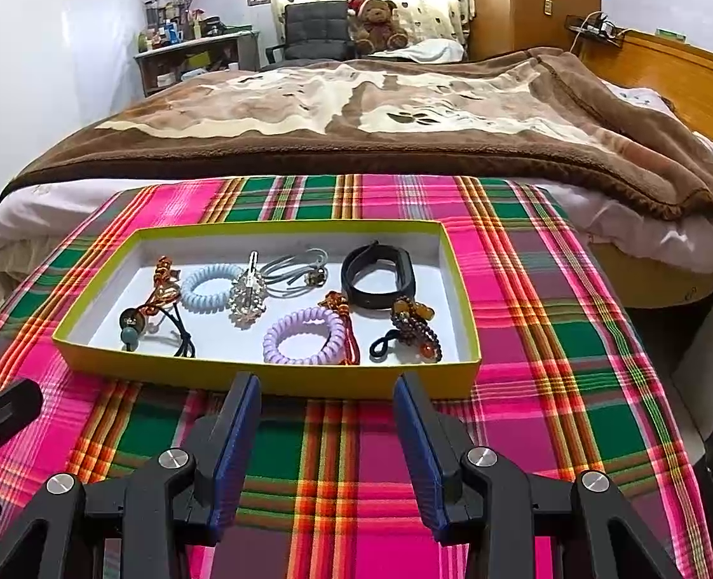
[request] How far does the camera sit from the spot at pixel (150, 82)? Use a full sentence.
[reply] The camera is separated from the spot at pixel (150, 82) by 2.05 m.
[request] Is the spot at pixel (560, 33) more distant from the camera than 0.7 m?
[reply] yes
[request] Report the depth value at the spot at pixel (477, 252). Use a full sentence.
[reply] The camera depth at the spot at pixel (477, 252) is 0.33 m.
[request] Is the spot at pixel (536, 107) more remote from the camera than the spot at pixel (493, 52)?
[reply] no
